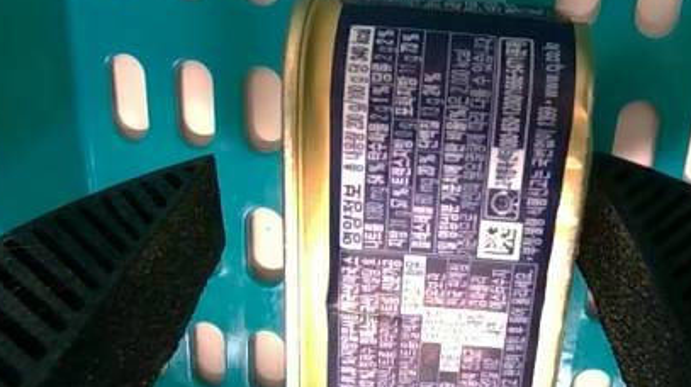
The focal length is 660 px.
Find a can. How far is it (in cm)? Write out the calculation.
Position in the image: (447, 248)
Opposite edges: (283, 219), (580, 233)
Size in the image = √((580 - 283)² + (233 - 219)²) = 297 px
True size ≈ 5.3 cm
Distance from the camera = focal length · true size / size in the image = 660 · 5.3 / 297 = 11.8 cm
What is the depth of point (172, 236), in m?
0.114
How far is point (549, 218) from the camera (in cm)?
11.6
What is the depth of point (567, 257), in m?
0.119
